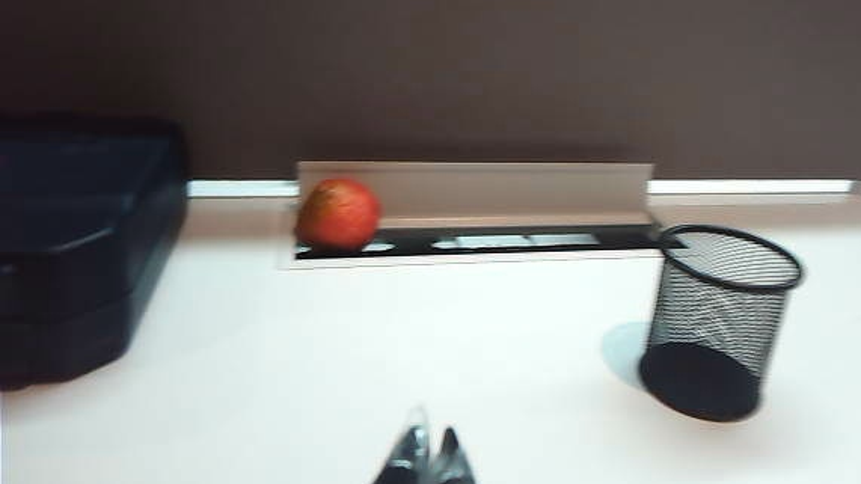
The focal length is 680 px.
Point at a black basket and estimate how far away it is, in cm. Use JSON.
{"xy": [709, 315], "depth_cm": 41.9}
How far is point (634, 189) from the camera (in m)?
0.74
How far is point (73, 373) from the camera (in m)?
0.42
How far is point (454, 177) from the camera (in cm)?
68.7
